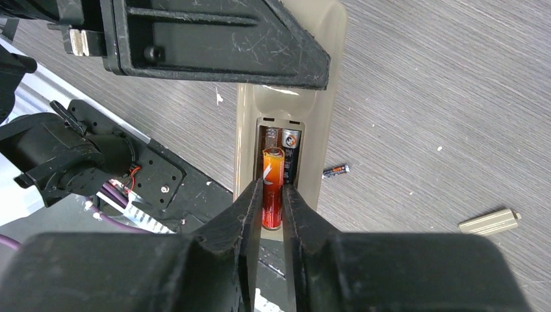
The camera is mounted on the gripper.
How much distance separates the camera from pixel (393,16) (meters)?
0.315 meters
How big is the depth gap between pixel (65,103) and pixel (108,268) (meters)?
0.380 meters
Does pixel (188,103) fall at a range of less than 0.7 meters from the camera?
Yes
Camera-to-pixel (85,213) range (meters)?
0.433 meters
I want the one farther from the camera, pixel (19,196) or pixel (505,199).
Pixel (505,199)
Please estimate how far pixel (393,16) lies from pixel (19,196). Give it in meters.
0.420 meters
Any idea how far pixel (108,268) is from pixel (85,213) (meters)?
0.495 meters
